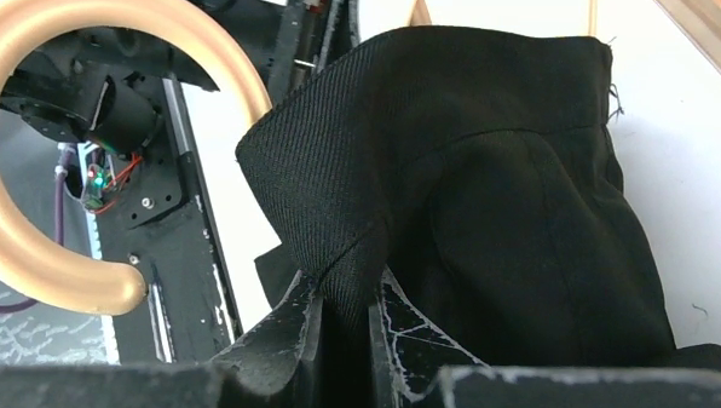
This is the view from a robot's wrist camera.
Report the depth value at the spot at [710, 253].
328 millimetres
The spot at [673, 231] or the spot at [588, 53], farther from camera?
The spot at [673, 231]
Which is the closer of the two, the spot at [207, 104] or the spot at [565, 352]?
The spot at [565, 352]
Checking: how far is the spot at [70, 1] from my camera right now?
93 millimetres
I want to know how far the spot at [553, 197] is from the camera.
174 millimetres
